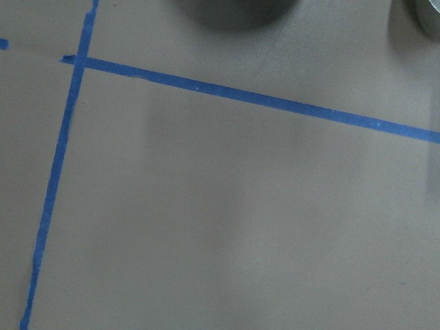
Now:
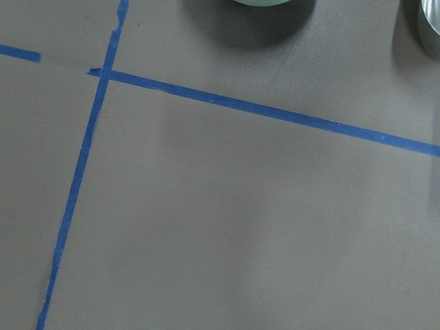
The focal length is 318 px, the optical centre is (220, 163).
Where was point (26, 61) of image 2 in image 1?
out of view
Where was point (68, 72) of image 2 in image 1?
[39, 60]
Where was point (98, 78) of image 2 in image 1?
[73, 66]
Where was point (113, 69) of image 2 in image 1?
[88, 55]
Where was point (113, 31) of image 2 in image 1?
[86, 14]
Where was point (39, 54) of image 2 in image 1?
[6, 41]
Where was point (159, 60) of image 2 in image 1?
[139, 45]
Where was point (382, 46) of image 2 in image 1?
[377, 26]
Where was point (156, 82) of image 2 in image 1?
[136, 70]
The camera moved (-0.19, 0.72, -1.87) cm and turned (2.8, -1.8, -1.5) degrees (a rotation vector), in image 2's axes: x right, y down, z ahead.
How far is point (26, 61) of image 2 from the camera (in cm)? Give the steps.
Match in image 1: out of view, so can't triangulate
Depth ≈ 33.1 cm
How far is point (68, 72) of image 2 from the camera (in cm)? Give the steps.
Match in image 1: (39, 60)
Lens distortion: small
With the camera's turn undone = (39, 60) rotated by (-2.8, 1.8, 1.5) degrees = (57, 74)
Parallax in x = 57 − 68 = -11 px
Pixels from centre = 57 − 220 = -163 px
Depth = (focal length × move right − pixels from centre × move ahead) ÷ parallax = (318 × (-0.19) − (-163) × (-1.87)) ÷ (-11) = (-60.42 − 304.81) ÷ (-11) = -365.23 ÷ (-11) = 33.2 cm
